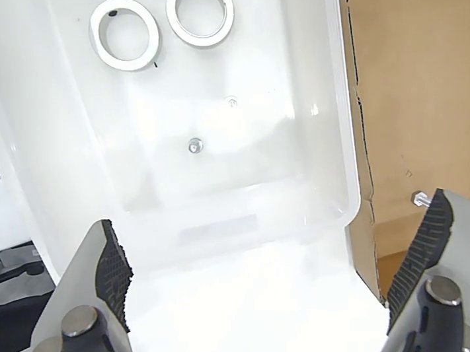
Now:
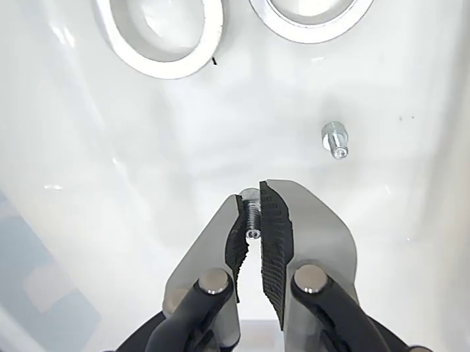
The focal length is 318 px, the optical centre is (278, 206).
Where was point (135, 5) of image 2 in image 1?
[110, 37]
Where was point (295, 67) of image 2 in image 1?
[201, 64]
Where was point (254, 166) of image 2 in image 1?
[185, 131]
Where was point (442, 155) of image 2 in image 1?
[299, 110]
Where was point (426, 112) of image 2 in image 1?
[281, 84]
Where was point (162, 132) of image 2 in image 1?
[124, 113]
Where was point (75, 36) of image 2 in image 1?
[73, 56]
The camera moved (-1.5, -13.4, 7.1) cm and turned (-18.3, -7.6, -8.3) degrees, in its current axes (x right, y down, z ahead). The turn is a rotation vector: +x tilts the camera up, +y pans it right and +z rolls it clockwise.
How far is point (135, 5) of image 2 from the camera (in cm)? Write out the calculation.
Match in image 1: (110, 37)
Lens distortion: too large to triangulate
Estimated depth ≈ 12.7 cm
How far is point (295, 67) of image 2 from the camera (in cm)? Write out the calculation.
Match in image 1: (201, 64)
Lens distortion: small
With the camera's turn undone = (201, 64) rotated by (18.3, 7.6, 8.3) degrees = (266, -88)
Shift in y = -88 − 67 = -155 px
Pixels from centre = -88 − 206 = -294 px
Depth = (focal length × move down − pixels from centre × move ahead) / shift = (318 × (-13.4) − (-294) × 7.1) / (-155) = (-4261.2 − (-2087.4)) / (-155) = -2173.8 / (-155) = 14.0 cm
